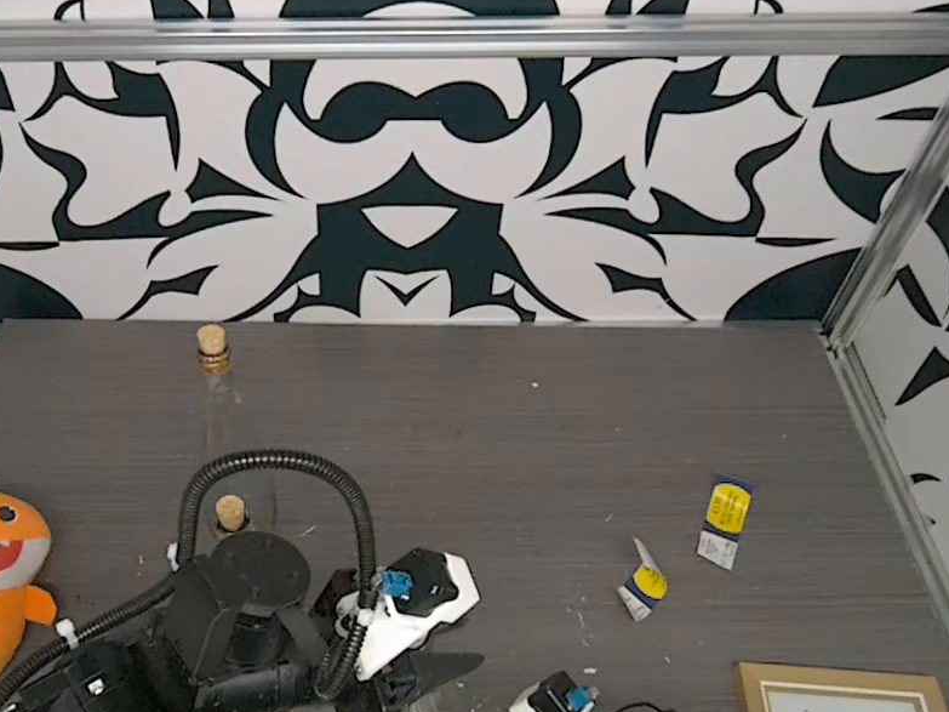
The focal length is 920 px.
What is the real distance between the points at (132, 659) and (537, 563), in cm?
58.0
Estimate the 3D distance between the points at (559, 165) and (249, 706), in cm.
78.0
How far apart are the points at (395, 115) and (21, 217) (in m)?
0.48
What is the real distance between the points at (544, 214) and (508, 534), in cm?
40.5
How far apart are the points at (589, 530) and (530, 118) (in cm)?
46.9
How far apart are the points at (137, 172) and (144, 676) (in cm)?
72.4
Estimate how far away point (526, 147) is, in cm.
106.3
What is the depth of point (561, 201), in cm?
112.2
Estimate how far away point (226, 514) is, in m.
0.73
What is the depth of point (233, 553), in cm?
50.5
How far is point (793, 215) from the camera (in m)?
1.14
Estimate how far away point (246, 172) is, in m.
1.08
